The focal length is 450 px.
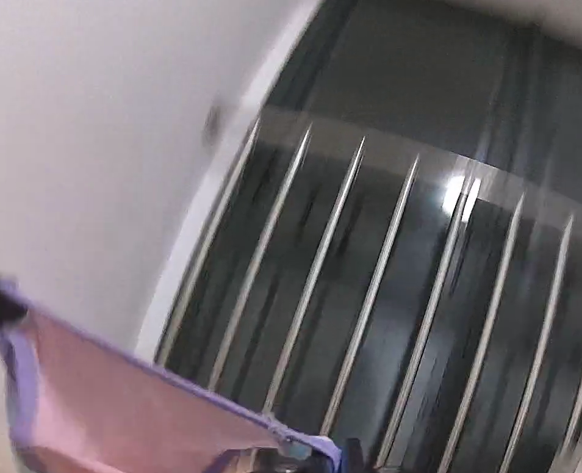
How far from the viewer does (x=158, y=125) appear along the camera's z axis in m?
0.958

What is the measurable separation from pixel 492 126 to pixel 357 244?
54.0 centimetres

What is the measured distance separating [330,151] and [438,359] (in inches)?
22.58

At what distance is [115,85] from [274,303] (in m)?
0.594

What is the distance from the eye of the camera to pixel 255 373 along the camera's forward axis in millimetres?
990

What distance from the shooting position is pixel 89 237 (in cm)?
83.2

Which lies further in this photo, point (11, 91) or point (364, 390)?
point (364, 390)

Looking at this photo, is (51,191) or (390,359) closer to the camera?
(51,191)

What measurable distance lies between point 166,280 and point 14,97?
68.1cm

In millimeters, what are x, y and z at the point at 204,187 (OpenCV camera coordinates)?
(-235, -138, 1224)

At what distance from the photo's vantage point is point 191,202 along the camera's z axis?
3.972ft

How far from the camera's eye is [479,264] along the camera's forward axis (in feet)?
3.355

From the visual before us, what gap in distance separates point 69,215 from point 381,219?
695 millimetres

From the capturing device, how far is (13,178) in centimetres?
61.1

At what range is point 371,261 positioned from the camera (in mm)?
1048

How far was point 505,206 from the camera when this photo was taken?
1.040 metres

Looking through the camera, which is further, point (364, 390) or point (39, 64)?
point (364, 390)

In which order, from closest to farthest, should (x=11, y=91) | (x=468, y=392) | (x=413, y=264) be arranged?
(x=11, y=91), (x=468, y=392), (x=413, y=264)

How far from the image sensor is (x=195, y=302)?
42.49 inches

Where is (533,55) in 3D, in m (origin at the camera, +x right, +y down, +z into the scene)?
(0.748, -0.634, 1.250)

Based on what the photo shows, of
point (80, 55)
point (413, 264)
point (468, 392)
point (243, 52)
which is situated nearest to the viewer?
point (80, 55)

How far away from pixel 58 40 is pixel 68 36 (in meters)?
0.022

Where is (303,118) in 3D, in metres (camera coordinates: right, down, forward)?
(0.030, -0.338, 1.269)
